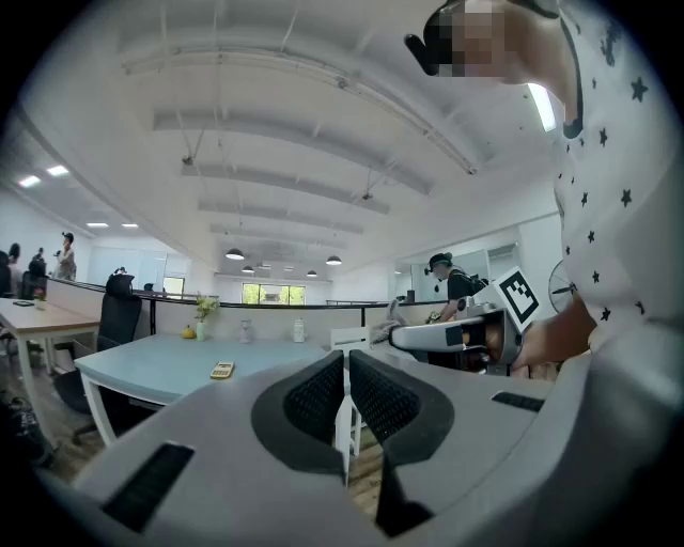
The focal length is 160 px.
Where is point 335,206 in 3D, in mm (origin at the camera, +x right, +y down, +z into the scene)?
(-253, -1952, 4597)

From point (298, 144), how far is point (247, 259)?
16.985 feet

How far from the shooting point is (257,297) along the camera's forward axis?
5.66m

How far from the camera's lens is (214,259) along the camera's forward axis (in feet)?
17.59

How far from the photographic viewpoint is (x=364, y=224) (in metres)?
5.65

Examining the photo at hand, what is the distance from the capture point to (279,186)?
340.7cm

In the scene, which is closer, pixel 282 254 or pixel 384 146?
pixel 384 146

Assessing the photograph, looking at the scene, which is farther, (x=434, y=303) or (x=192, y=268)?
(x=192, y=268)

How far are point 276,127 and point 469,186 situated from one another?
3869 millimetres

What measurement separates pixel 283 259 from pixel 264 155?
14.293ft

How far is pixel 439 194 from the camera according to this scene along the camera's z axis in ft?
10.96

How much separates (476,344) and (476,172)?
3.98m

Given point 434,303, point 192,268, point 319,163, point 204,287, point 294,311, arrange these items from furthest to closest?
point 204,287
point 192,268
point 319,163
point 434,303
point 294,311

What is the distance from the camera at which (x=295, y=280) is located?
6.02 meters

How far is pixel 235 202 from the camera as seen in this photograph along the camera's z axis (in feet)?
13.09

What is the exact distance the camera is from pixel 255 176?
3163 mm

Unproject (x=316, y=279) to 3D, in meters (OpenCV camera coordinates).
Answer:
(-1.068, 0.296, 6.381)
